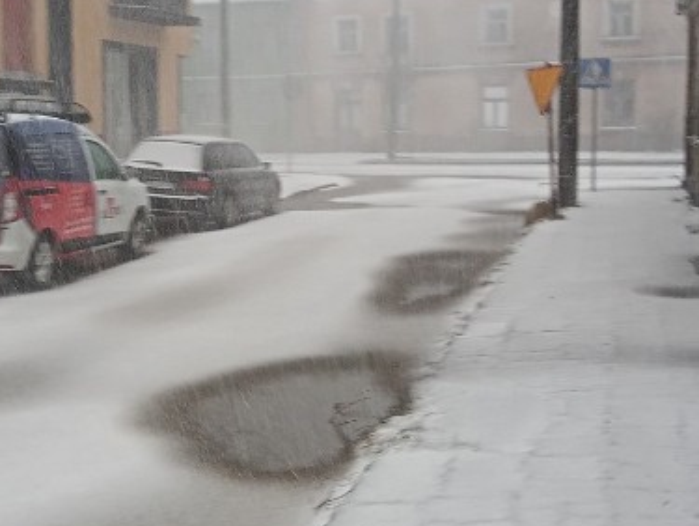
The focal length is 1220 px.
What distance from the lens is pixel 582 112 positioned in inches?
1804

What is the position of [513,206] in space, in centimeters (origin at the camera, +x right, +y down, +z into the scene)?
(292, -103, 2212)

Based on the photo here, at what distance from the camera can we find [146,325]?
9.53m

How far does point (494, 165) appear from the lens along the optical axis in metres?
39.1

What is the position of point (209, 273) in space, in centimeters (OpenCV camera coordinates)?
(-149, 11, 1283)

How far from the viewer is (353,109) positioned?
50.2 metres

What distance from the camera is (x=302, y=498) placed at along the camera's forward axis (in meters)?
5.35

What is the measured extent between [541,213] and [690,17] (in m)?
8.62

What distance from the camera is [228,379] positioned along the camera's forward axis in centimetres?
760

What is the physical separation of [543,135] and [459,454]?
42.0m

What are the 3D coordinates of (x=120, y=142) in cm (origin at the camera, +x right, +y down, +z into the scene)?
(-486, -255, 2541)

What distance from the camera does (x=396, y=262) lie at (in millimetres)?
13715

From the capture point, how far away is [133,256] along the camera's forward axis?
1447 cm

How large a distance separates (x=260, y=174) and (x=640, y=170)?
1867 cm

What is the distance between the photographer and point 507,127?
4745 centimetres
